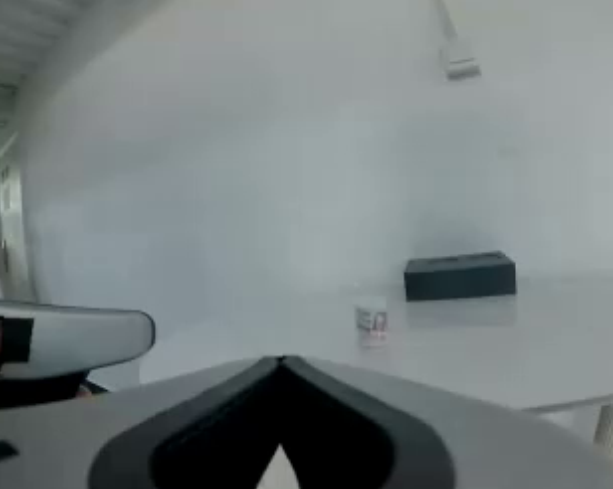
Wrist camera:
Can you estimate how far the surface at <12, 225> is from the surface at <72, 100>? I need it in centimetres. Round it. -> ~130 cm.
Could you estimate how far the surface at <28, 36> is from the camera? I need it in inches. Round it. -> ~47 in.
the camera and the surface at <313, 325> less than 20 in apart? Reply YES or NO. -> NO.
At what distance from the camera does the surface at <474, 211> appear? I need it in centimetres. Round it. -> ~72 cm.
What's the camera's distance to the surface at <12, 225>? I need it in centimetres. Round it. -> ~175 cm.
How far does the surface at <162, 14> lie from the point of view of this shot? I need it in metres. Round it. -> ~0.99 m.
